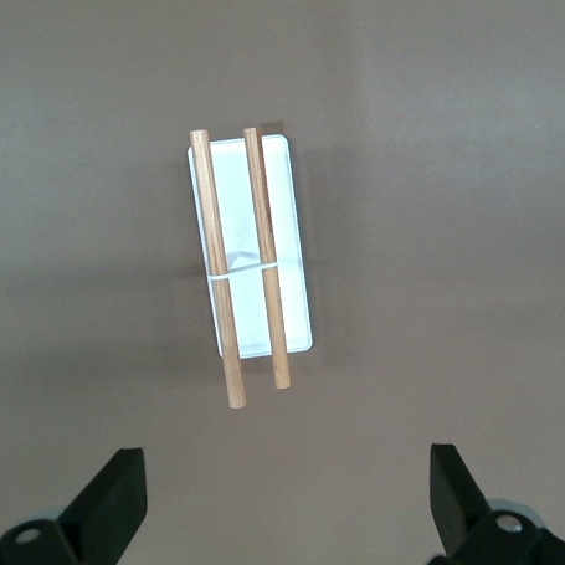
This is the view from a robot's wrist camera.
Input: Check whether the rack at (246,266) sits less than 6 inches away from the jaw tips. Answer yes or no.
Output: no
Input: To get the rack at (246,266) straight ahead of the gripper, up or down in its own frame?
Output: up
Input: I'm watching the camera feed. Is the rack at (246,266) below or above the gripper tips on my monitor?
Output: above
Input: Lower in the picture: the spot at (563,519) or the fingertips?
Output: the spot at (563,519)
